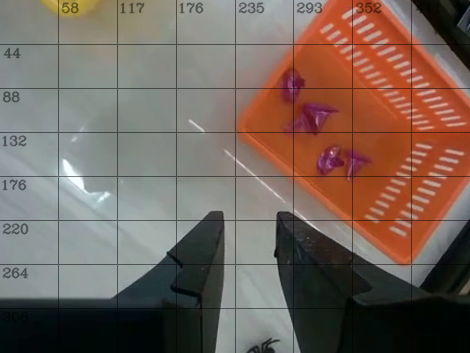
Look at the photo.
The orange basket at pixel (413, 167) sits 203 mm from the gripper's fingertips.
